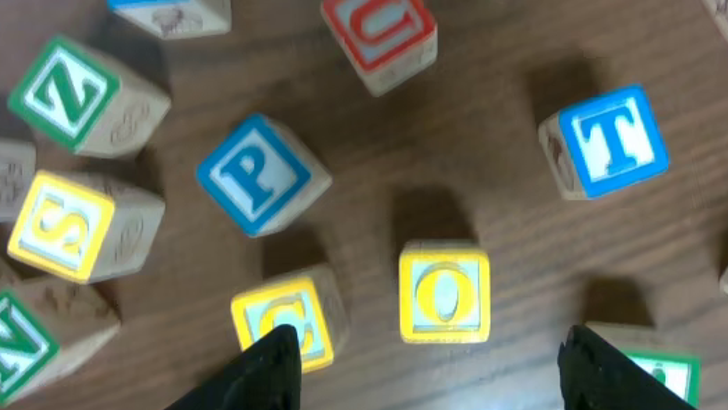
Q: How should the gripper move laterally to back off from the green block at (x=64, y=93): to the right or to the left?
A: right
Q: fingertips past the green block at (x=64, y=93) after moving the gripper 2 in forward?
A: no
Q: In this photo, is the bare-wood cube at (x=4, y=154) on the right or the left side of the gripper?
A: left
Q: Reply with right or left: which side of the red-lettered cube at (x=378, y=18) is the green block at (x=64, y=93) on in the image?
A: left
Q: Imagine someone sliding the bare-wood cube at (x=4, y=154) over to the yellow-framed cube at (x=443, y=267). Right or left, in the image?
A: right
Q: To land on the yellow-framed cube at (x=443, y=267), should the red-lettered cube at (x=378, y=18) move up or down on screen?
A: down
